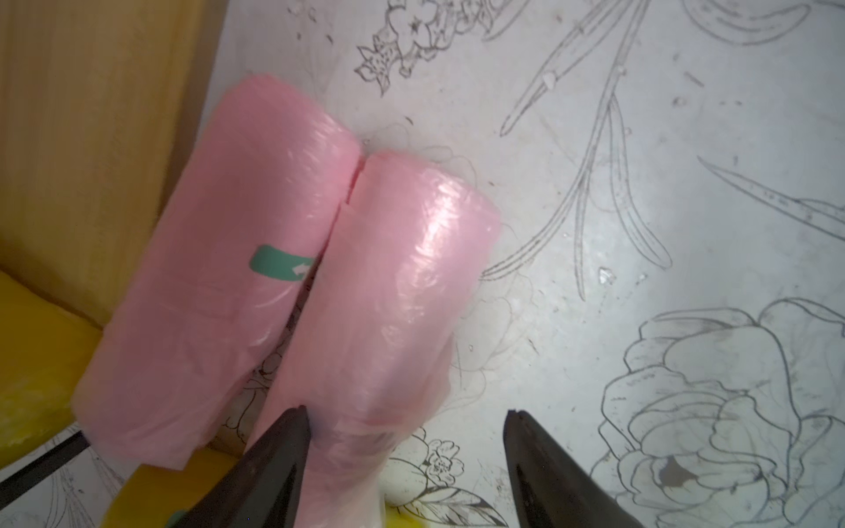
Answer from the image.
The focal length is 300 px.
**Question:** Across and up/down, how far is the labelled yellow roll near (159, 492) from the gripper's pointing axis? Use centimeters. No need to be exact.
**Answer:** Aligning the claw with the labelled yellow roll near (159, 492) in the gripper frame takes 11 cm to the left and 5 cm down.

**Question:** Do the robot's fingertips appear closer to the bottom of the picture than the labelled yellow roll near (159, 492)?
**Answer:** No.

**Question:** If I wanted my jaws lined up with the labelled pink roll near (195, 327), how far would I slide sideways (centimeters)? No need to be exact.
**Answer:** I need to move sideways to line up with the labelled pink roll near (195, 327), and the move is 7 cm to the left.

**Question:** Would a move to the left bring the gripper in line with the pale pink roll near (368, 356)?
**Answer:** yes

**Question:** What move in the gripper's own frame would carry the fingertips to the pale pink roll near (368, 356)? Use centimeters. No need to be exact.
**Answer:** The TCP reaches the pale pink roll near (368, 356) after a tool-frame translation of 1 cm to the left, 2 cm up and 1 cm forward.

